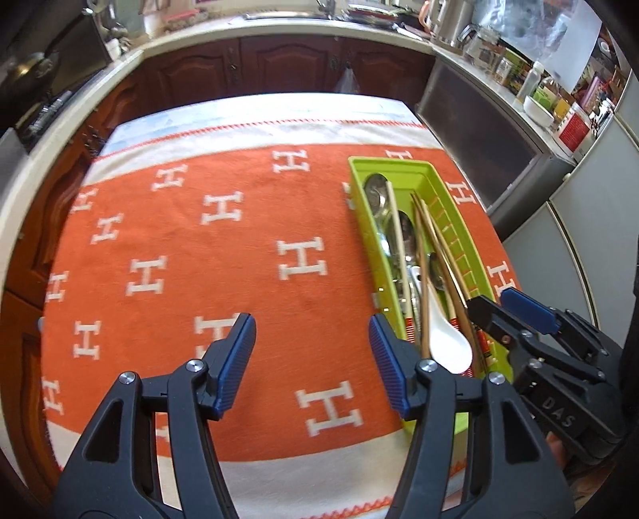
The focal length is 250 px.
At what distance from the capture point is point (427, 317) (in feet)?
0.700

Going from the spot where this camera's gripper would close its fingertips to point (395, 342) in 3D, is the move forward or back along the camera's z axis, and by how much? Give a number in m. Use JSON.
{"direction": "back", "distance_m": 0.037}

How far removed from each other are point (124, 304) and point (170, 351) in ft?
0.262

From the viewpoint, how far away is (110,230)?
0.243 m

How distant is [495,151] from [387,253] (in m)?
0.637

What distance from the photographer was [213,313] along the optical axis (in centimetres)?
21.4

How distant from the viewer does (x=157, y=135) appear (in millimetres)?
346

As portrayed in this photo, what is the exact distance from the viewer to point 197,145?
0.328 m

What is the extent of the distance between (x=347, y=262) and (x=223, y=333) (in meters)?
0.141

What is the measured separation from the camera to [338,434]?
0.169 meters

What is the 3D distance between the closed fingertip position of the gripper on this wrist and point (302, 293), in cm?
10.3

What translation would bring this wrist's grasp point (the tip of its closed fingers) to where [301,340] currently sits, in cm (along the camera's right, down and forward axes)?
(-1.0, 4.6, 8.0)

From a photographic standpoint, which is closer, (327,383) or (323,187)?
(327,383)

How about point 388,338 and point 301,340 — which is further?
point 301,340

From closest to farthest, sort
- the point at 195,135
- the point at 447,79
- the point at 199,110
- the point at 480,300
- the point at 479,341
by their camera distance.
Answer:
the point at 480,300
the point at 479,341
the point at 195,135
the point at 199,110
the point at 447,79

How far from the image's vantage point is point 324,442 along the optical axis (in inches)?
6.46

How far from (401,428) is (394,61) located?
42.01 inches

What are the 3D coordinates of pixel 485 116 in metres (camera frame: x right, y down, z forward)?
(0.538, -0.419, 0.538)

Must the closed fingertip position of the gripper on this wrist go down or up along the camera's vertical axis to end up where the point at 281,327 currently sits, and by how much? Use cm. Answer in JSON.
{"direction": "down", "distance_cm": 3.5}

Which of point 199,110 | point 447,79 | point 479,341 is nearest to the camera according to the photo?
point 479,341

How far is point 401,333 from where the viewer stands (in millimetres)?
174

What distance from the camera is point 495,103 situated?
1.562ft

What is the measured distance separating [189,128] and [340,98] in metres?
0.308

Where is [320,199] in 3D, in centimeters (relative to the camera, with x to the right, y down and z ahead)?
(0.9, -6.1, 29.1)

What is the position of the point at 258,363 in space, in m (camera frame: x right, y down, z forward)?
(-0.048, 0.099, 0.196)

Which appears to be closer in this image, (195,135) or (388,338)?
(388,338)

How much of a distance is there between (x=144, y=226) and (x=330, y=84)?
0.848 m
